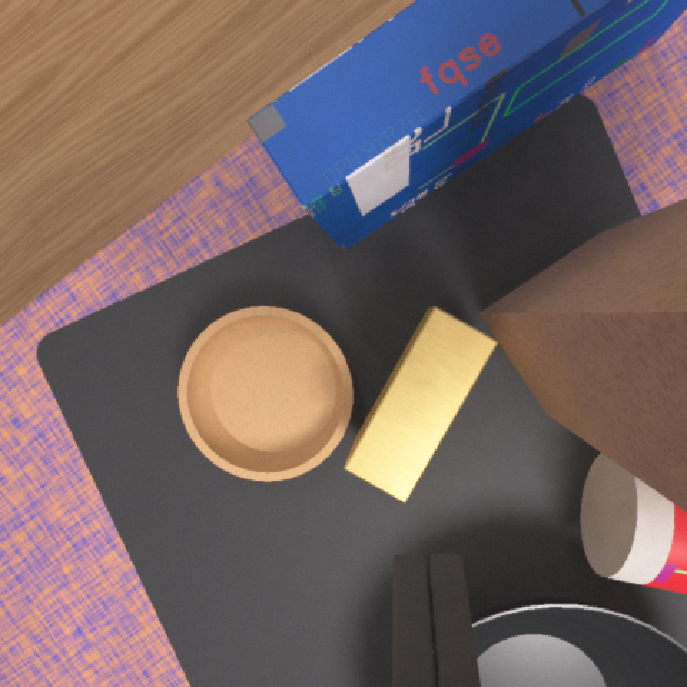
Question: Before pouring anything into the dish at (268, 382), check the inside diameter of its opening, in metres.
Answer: 0.078

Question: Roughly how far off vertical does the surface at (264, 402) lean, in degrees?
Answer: 90

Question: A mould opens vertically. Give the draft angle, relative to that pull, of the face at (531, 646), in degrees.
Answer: 90

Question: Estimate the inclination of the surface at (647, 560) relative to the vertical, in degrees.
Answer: 72

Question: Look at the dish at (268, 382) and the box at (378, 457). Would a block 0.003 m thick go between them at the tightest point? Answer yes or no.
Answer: yes

